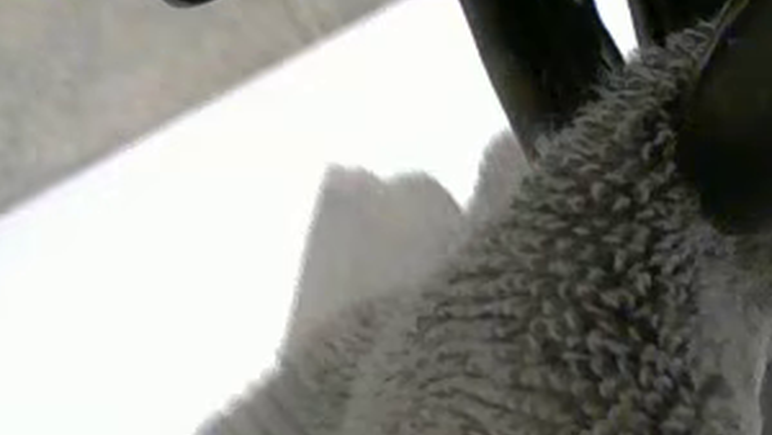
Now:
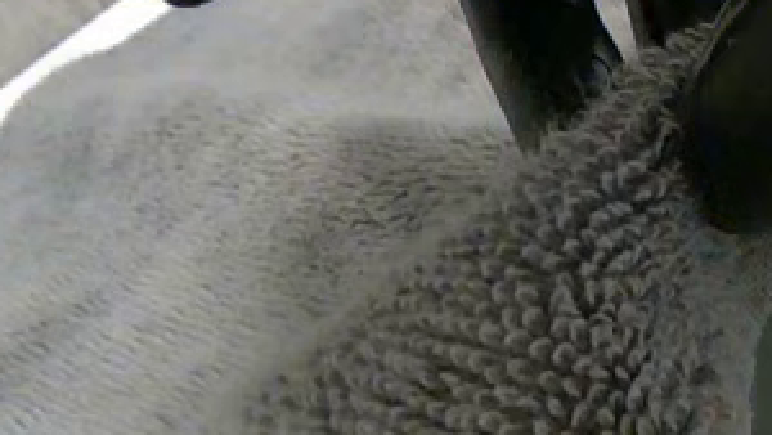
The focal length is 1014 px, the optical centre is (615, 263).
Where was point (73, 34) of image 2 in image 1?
[294, 55]
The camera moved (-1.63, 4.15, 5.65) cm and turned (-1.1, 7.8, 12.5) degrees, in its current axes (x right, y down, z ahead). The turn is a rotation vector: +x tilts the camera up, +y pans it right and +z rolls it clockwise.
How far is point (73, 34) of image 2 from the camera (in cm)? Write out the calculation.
Match in image 1: (294, 55)
Lens distortion: small
Corrected for the turn = (294, 55) rotated by (1.1, -7.8, -12.5) degrees = (91, 117)
Parallax in y = 117 − 34 = 83 px
Pixels from centre = 117 − 263 = -146 px
Depth = (focal length × move down − pixels from centre × move ahead) ÷ parallax = (1014 × 4.15 − (-146) × 5.65) ÷ 83 = (4208.1 − (-824.9)) ÷ 83 = 5033 ÷ 83 = 60.6 cm
